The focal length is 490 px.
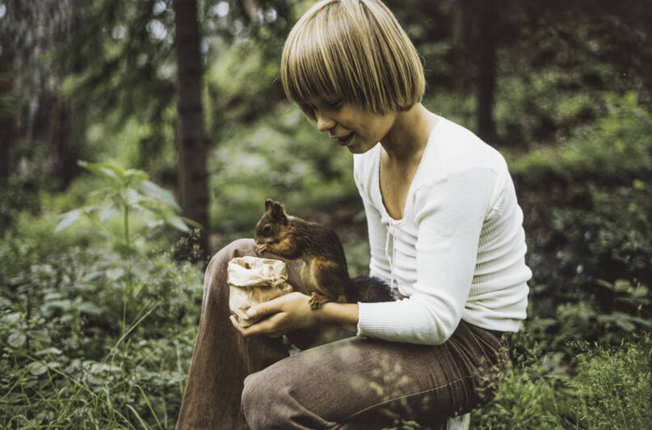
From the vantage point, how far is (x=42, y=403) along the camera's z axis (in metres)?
1.96

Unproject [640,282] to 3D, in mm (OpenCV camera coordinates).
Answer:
(1632, 350, 2527)

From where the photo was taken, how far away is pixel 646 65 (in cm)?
315

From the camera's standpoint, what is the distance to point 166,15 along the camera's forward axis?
357 centimetres

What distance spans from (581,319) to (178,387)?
2.00 meters

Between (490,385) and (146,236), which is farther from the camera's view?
(146,236)

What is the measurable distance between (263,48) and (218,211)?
296 cm

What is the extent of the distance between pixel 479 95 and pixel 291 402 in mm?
3114

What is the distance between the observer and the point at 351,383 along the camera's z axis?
4.77 feet

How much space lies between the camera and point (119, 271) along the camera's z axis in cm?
243

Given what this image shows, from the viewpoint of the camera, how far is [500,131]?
20.0 feet

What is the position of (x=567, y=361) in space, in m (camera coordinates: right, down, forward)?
(1.30, 0.79, 2.62)

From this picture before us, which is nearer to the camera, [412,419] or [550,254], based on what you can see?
[412,419]

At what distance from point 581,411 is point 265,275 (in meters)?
1.17

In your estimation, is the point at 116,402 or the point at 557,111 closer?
the point at 116,402

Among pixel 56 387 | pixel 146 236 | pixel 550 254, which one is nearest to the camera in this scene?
pixel 56 387

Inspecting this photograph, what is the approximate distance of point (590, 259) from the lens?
2.95 m

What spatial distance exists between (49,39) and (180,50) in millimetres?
3700

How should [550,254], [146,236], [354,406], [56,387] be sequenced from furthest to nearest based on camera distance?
[550,254]
[146,236]
[56,387]
[354,406]

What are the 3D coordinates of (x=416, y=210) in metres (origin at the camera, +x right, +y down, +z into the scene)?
(0.29, -0.01, 1.56)

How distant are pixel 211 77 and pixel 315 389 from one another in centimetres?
420

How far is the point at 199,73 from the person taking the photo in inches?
130

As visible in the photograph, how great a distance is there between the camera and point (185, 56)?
10.6ft
